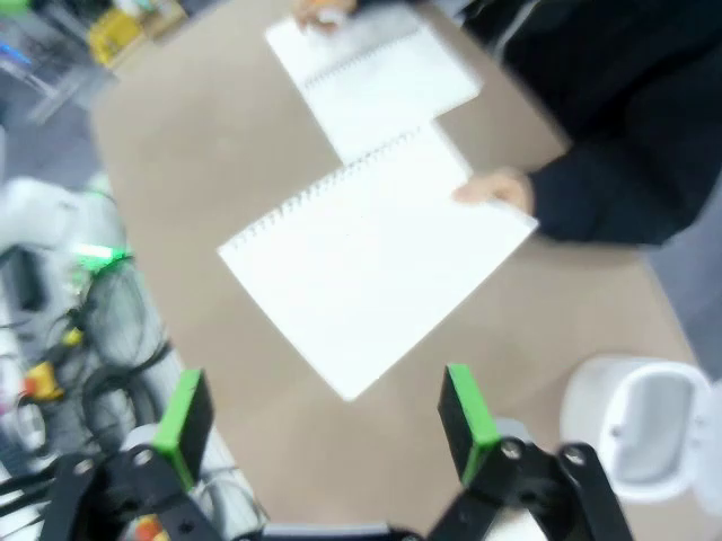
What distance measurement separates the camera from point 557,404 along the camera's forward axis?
42.9 cm

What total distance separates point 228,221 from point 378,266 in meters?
0.32

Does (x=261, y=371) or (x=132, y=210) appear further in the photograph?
(x=132, y=210)

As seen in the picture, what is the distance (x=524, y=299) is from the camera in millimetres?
451

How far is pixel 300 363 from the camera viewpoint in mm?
492

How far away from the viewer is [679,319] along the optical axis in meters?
1.17

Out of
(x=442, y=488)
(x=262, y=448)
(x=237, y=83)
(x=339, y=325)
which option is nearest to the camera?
(x=339, y=325)

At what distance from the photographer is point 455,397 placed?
12.0cm

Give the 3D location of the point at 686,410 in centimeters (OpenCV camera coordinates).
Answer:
(33.1, 13.3, 30.8)

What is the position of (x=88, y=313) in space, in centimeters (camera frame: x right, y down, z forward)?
(-51.3, 6.2, 65.2)

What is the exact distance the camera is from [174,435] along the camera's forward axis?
0.315 feet

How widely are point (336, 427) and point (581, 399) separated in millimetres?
284

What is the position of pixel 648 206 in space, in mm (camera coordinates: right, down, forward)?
(306, -79, 358)

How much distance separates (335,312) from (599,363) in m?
0.31

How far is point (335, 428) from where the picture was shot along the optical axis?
47.6 centimetres

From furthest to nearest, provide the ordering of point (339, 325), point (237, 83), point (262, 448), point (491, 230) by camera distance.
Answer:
1. point (237, 83)
2. point (262, 448)
3. point (491, 230)
4. point (339, 325)

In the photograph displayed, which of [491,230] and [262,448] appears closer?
[491,230]

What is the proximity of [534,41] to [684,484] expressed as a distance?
21.04 inches

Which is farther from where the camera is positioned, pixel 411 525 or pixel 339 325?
pixel 411 525

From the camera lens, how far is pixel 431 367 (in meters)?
0.46

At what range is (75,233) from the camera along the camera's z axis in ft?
1.99

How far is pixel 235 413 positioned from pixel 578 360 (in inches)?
17.05

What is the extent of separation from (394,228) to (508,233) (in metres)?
0.09
